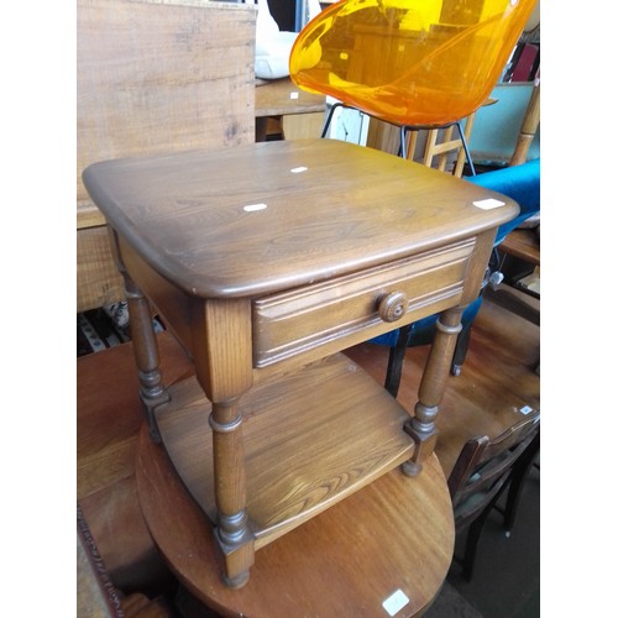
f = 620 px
- Guess how far the lower shelf of table at <293, 443> is from the lens. Use inches. No need to be exact. Don't use digits.
- Forty-one inches.
- How far is the drawer front at <357, 304> from me, looking through this camera, in inches? No need to be exact. Don't use digits.
- Thirty inches.
- The drawer front at <357, 304> is how far from the side table top at <283, 213>, in inches? No need to be exact. Don't use digits.
- Six inches.
- Determine whether the side table top at <283, 213> is positioned at a distance of less than 17 inches from the camera. Reply YES or NO.
- NO.
- Is point <241, 101> set back farther from the camera than point <350, 527>? Reply YES or NO.
- YES.
- Tell me if point <200, 289> is nearer to the camera than 50 inches. Reply YES or NO.
- YES.
- I need the actual distance from the lower shelf of table at <293, 443> to point <241, 101>, not the on-screen one. Use inches. No need to be exact. Don't use digits.
- Twenty-seven inches.
